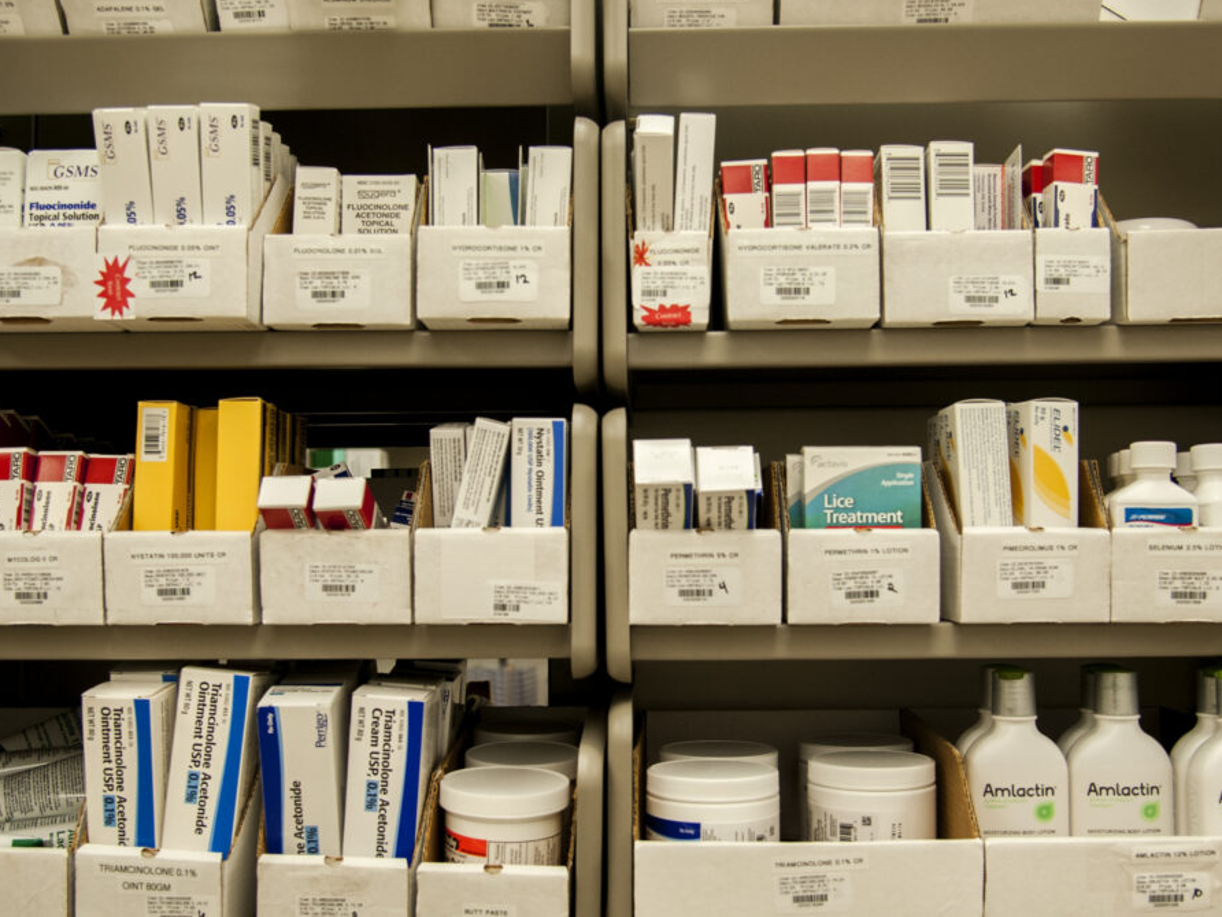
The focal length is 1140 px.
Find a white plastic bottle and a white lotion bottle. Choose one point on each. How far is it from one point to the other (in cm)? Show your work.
White plastic bottle: pixel (1118, 769), depth ~ 81.0 cm
White lotion bottle: pixel (1018, 768), depth ~ 80.5 cm
Offset in the image plane ~ 7.3 cm
Depth offset = 81.0 - 80.5 = 0.5 cm
Distance = sqrt(offset in the image plane**2 + depth offset**2) = sqrt(7.3**2 + 0.5**2) = 7.3 cm
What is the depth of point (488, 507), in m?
0.816
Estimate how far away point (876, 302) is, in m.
0.801
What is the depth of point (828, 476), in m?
0.811
